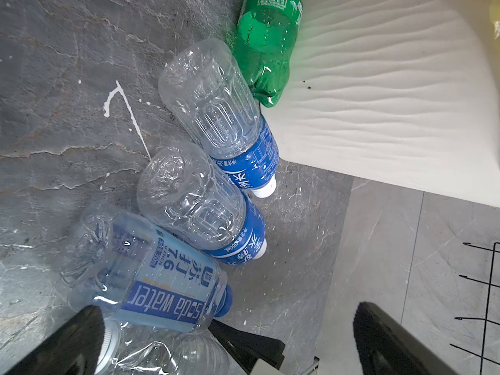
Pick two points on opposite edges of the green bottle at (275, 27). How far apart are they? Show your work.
Real size ≈ 5.8 cm
Edge pixels: (239, 20), (297, 32)
Size in pixels = √((297 - 239)² + (32 - 20)²) = 59 px
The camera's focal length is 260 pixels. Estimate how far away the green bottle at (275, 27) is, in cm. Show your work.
Depth = focal length × real size / size in pixels = 260 × 5.8 / 59 = 25.6 cm
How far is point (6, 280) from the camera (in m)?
0.15
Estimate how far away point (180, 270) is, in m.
0.18
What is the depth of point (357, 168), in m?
0.30
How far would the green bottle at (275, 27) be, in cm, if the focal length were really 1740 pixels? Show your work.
Depth = focal length × real size / size in pixels = 1740 × 5.8 / 59 = 171.1 cm
